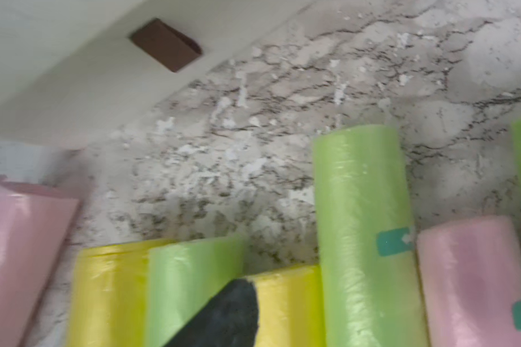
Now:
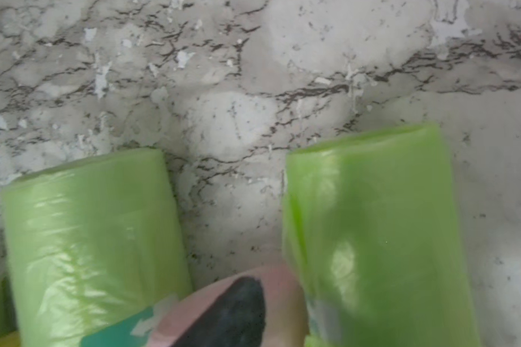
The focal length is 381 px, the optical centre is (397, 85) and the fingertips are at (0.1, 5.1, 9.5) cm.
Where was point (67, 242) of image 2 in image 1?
[353, 169]
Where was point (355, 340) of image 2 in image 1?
out of view
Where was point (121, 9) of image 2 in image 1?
[359, 47]
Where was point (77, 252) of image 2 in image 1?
[360, 177]
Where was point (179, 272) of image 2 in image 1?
[411, 215]
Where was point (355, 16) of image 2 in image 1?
out of view
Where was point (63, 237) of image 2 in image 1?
[351, 165]
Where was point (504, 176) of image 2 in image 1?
out of view
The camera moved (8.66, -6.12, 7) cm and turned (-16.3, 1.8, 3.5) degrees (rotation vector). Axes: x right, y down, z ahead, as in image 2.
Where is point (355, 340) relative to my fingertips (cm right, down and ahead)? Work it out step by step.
In image 1: out of view, so can't triangulate
Estimated depth ≈ 10.2 cm
Right of the camera ≈ -1.1 cm
Down from the camera ≈ 6.4 cm
From the fingertips = (right, down, depth) − fingertips = (-1.1, 6.4, 10.2) − (0.1, 5.1, 9.5) = (-1.2, 1.3, 0.7) cm
Would the fingertips close on that exact spot? maybe
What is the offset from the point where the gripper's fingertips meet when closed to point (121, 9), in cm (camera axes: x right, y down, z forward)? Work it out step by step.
In image 1: (359, 47)
Lens distortion: small
With the camera's turn undone = (359, 47) rotated by (16.3, -1.8, -3.5) degrees = (338, -66)
Shift in x = 338 − 121 = 217 px
Pixels from centre = 338 − 397 = -59 px
Depth = (focal length × move right − pixels from centre × move ahead) ÷ shift = (381 × 8.66 − (-59) × 7) ÷ 217 = (3299.46 − (-413)) ÷ 217 = 3712.46 ÷ 217 = 17.1 cm
Right of the camera ≈ -12.5 cm
Down from the camera ≈ -3.2 cm
From the fingertips = (right, down, depth) − fingertips = (-12.5, -3.2, 17.1) − (0.1, 5.1, 9.5) = (-12.6, -8.3, 7.6) cm
Would the fingertips close on that exact spot? no
